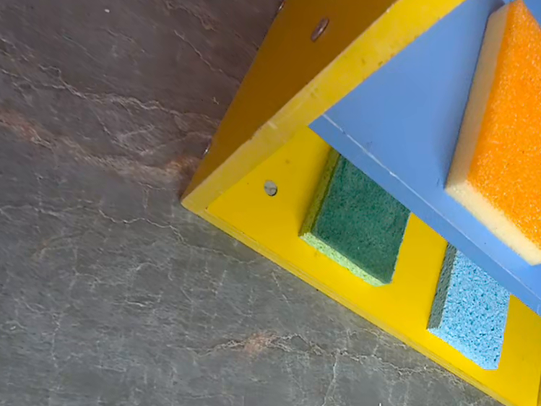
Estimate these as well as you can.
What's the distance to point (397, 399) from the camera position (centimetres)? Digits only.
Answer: 34.7
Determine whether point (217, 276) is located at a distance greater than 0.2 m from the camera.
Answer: Yes.
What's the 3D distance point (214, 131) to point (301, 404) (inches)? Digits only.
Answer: 6.9
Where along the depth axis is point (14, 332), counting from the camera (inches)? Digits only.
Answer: 10.3
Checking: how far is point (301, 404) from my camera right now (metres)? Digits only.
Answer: 0.313
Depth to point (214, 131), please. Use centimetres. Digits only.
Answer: 34.1
